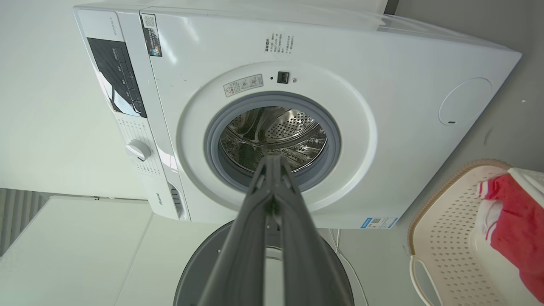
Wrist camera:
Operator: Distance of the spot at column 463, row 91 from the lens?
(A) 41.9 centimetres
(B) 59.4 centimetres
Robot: (A) 41.9 centimetres
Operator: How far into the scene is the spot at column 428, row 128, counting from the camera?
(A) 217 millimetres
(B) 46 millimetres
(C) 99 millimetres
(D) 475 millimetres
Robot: (D) 475 millimetres
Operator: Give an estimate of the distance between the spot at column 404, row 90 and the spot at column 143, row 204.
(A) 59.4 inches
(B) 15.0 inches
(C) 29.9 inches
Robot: (A) 59.4 inches
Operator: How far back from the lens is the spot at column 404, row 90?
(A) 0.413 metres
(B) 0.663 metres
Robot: (A) 0.413 metres
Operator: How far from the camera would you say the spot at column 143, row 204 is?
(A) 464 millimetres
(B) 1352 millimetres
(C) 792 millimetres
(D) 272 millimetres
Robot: (B) 1352 millimetres
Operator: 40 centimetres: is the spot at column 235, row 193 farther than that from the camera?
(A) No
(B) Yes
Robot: (B) Yes
